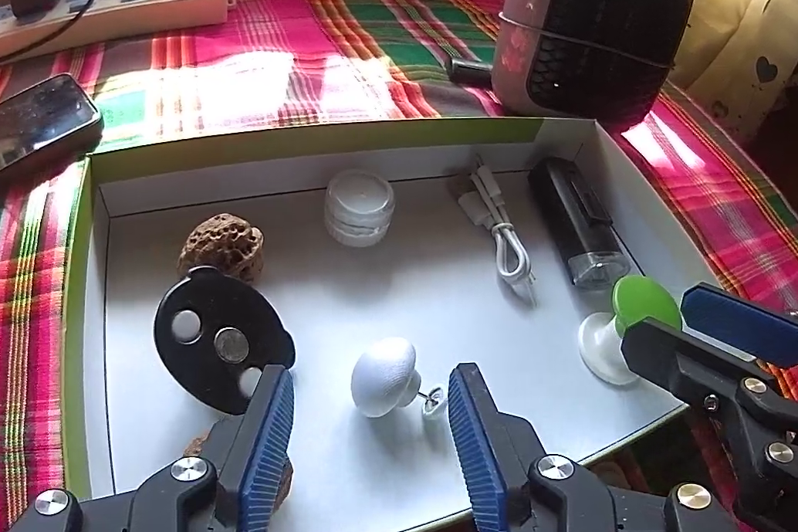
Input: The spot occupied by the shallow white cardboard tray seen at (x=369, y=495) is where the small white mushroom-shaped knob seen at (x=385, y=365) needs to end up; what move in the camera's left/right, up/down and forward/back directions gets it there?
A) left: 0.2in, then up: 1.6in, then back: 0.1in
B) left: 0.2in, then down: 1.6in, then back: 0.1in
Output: B) left: 0.2in, then down: 1.6in, then back: 0.1in
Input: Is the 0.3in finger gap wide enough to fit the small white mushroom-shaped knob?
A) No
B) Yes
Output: A) No
